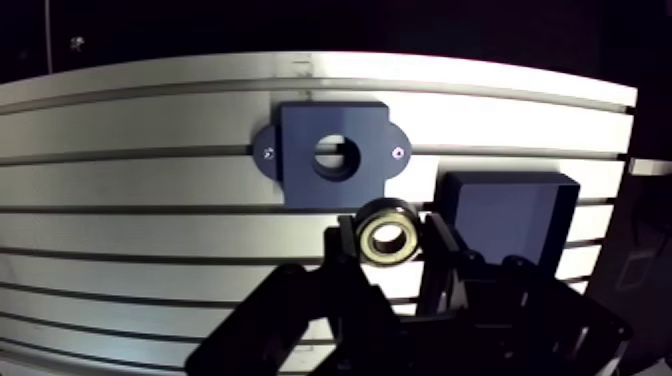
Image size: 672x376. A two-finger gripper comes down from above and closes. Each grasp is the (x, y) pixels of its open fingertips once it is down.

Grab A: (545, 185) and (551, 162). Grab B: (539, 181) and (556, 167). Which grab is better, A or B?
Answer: A

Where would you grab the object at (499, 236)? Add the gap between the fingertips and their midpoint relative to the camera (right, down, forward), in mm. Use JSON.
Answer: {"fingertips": [[522, 254], [551, 167]], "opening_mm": 90, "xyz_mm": [200, 19, 316]}

